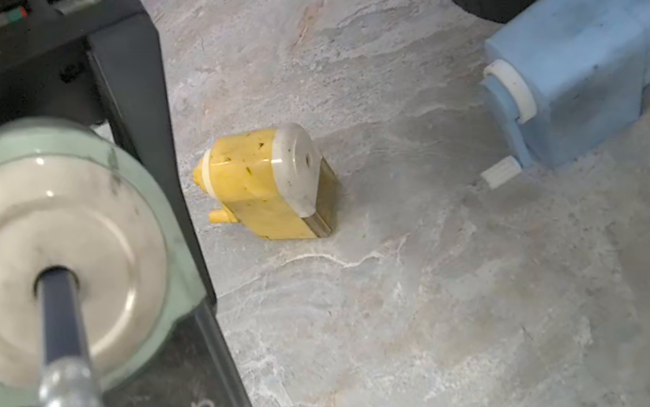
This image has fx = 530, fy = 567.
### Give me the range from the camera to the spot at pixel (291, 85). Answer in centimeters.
46.8

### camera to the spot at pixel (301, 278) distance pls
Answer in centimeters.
38.5

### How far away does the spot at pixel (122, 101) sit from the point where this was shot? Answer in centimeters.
14.0

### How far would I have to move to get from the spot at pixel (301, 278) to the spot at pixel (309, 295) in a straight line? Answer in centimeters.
1.5

